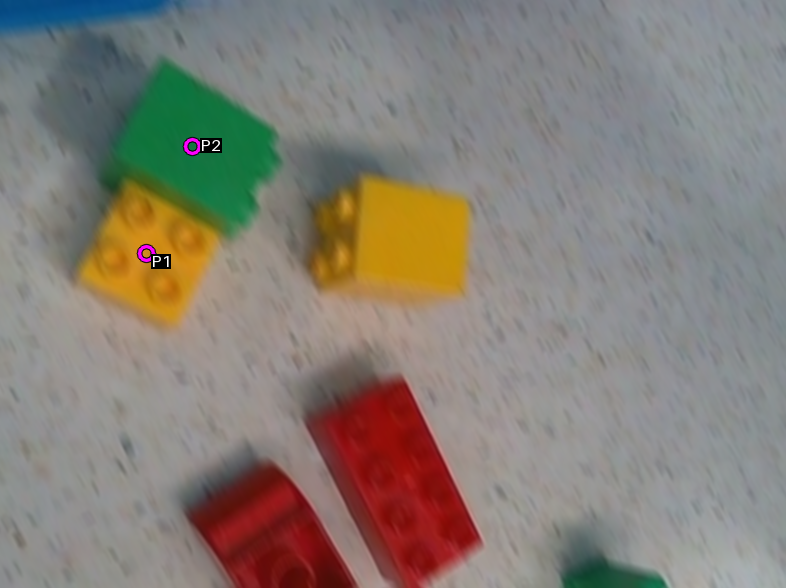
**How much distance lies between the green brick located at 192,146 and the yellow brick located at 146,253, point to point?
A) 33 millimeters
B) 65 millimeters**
A

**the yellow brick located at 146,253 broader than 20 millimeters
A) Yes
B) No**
A

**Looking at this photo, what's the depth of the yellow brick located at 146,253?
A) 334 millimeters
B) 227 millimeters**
B

